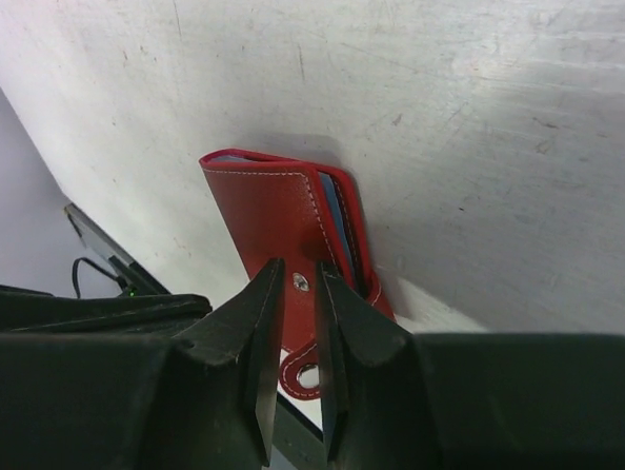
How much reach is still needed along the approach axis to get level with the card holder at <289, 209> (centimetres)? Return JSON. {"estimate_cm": 1.5}
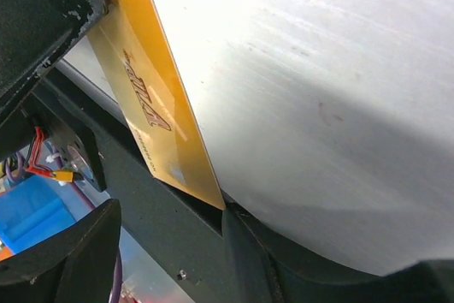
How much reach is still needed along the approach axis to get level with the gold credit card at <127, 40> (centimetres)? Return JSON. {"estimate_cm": 2.6}
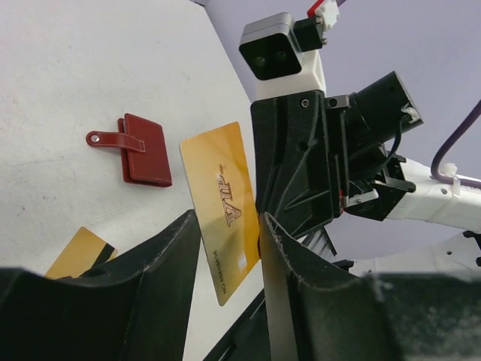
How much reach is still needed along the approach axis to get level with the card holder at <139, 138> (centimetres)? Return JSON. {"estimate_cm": 24.2}
